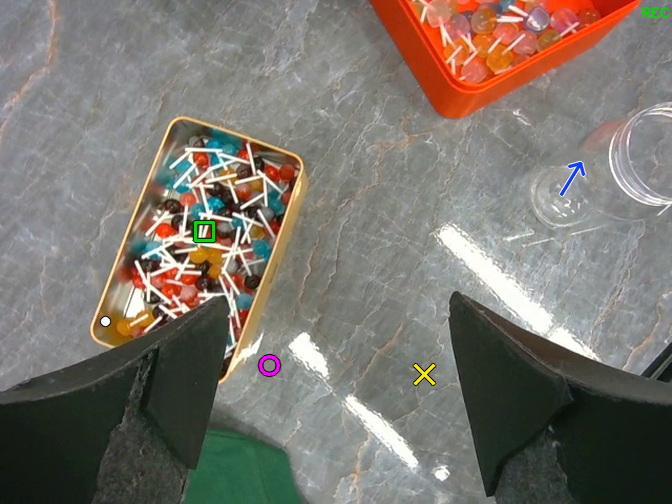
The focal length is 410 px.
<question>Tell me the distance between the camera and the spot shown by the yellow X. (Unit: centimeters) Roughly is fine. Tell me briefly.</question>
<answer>Depth: 36 cm.</answer>
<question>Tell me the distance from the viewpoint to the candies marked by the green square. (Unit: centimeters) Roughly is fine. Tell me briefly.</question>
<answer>Depth: 35 cm.</answer>
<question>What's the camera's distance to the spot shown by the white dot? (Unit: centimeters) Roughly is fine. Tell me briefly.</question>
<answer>Estimated at 33 cm.</answer>
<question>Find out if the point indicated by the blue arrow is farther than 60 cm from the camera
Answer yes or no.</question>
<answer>No.</answer>
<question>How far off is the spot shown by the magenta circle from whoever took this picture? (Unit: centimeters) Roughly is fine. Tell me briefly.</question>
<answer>It's 36 cm away.</answer>
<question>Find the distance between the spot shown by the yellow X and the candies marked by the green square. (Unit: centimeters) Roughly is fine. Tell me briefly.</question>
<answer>That's roughly 23 cm.</answer>
